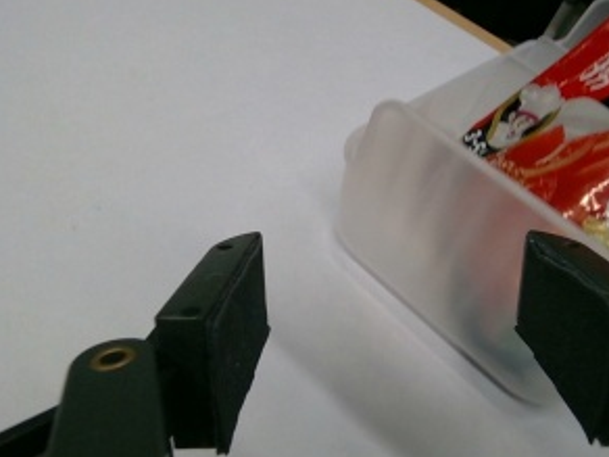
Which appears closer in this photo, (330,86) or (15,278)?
(15,278)

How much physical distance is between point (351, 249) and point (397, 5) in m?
0.295

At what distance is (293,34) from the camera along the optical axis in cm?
33.5

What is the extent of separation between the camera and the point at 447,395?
0.182 m

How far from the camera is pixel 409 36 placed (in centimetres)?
37.6

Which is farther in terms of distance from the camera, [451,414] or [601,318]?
[451,414]

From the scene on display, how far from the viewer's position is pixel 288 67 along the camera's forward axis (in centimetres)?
30.7

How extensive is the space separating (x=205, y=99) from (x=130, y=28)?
7.8 cm

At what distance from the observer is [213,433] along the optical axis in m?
0.073

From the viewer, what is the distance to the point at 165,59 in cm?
28.4

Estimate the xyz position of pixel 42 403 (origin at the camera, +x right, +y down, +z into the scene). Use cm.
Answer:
(-8.4, 5.7, 15.6)

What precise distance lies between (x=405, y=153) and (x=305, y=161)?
101 mm

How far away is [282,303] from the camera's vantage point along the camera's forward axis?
0.638 feet

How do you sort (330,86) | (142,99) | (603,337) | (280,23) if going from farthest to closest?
1. (280,23)
2. (330,86)
3. (142,99)
4. (603,337)

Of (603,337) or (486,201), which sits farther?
(486,201)

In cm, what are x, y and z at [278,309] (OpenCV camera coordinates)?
(-1.0, 3.4, 19.2)

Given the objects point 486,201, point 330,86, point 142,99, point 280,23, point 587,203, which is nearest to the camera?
point 486,201

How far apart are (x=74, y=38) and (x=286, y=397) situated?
0.791ft

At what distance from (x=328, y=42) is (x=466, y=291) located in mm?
239

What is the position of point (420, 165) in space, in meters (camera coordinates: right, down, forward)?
(0.041, -0.022, 0.156)

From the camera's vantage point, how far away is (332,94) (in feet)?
0.972

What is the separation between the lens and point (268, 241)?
0.700 feet

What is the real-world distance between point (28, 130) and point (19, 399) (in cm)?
13.0
